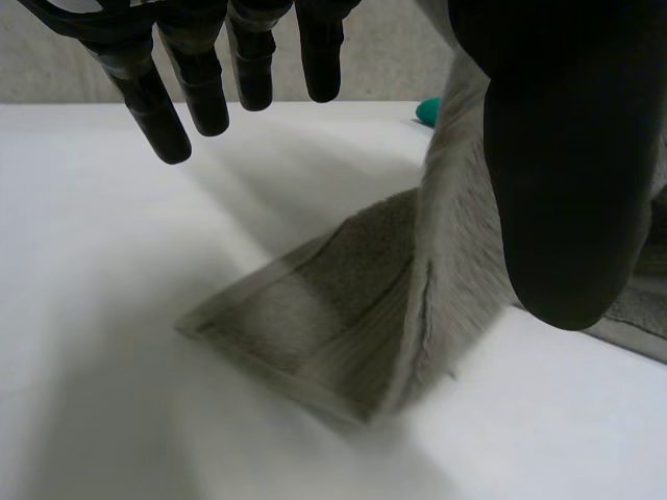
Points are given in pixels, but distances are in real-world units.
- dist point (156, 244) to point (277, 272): 8 cm.
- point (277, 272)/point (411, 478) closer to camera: Point (411, 478).
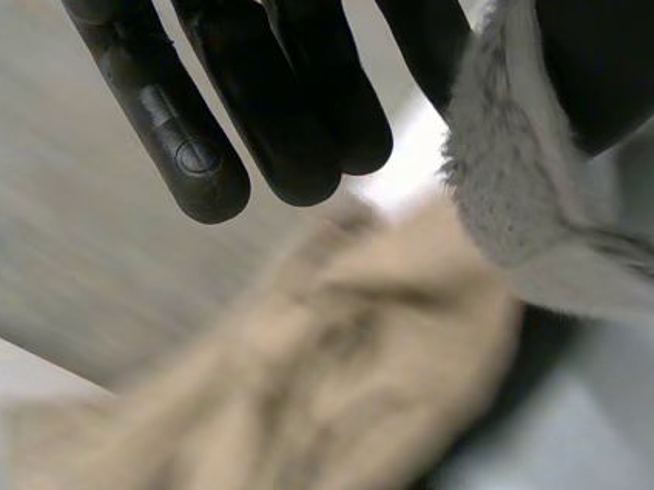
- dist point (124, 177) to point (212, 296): 17 cm.
